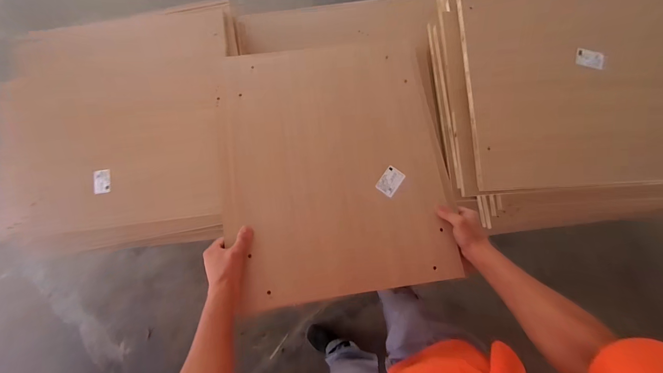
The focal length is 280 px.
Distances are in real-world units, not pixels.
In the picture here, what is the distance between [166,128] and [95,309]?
3.569 feet

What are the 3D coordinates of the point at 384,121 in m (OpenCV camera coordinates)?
(0.116, -0.142, 0.608)

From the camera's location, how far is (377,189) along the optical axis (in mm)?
573

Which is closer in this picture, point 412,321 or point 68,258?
point 412,321

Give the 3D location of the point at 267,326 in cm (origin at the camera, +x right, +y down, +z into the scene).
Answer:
(-30.1, 65.6, 131.6)

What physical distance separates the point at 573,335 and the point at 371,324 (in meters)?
1.010

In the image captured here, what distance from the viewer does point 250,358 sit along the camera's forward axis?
1.299 metres

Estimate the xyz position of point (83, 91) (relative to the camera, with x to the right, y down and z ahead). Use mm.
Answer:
(-644, -246, 728)

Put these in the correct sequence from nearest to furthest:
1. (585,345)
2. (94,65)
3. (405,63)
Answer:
1. (585,345)
2. (405,63)
3. (94,65)

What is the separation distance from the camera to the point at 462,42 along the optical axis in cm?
66.8

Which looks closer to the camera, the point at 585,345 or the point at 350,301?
the point at 585,345

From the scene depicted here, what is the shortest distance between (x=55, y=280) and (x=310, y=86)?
1664mm

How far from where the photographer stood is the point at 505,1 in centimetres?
71.5

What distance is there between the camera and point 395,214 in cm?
56.4

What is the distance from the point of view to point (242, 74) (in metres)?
0.625

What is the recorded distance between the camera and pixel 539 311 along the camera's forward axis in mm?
407

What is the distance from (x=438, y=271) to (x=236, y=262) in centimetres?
37.6

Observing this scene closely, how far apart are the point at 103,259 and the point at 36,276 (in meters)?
0.399

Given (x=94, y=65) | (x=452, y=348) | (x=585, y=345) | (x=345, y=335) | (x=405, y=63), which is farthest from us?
(x=345, y=335)

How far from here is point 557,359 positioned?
0.381 meters

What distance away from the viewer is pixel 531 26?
2.269 feet

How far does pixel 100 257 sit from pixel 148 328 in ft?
1.366

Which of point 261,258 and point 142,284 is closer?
point 261,258
